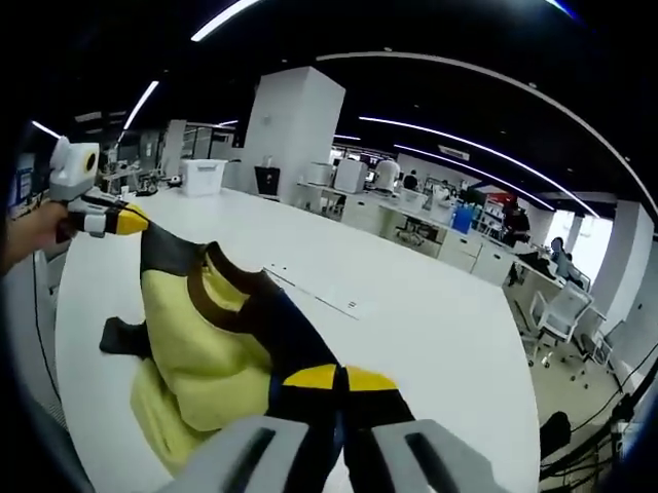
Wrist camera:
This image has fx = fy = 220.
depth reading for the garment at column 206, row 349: 14.5 centimeters
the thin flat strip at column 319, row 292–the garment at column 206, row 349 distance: 34.8 centimeters
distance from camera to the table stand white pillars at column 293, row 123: 234.0 centimeters
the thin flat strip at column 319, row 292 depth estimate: 48.6 centimeters
